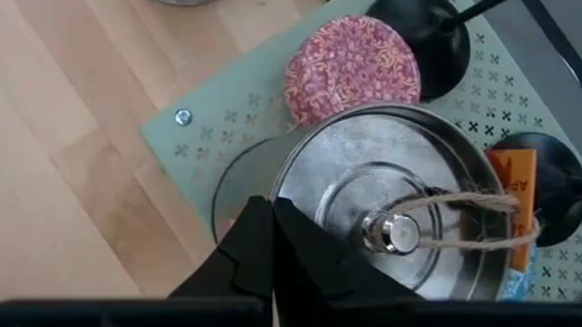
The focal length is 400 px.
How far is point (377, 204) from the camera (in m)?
0.126
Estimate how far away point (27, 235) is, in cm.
31.5
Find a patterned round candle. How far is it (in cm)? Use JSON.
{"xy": [353, 66], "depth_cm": 18.9}
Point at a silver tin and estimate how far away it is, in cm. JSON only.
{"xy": [386, 154], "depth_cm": 13.0}
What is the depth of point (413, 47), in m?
0.223
